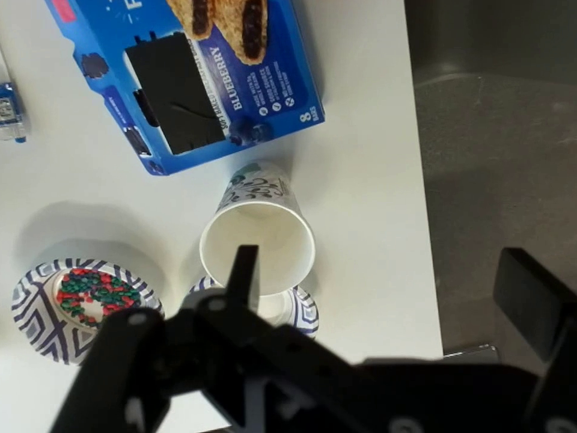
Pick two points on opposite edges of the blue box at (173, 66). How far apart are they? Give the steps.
True span ≈ 16.5 cm
Opposite edges: (95, 91), (297, 27)
Span in pixels = sqrt((297 - 95)^2 + (91 - 27)^2) = 212 px
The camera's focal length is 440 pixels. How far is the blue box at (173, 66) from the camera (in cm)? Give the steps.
Depth = focal length * true span / span in pixels = 440 * 16.5 / 212 = 34.2 cm
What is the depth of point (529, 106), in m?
1.221
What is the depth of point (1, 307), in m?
0.490
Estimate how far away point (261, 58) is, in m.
0.336
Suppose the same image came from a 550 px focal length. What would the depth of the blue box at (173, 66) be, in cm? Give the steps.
Depth = focal length * true span / span in pixels = 550 * 16.5 / 212 = 42.8 cm
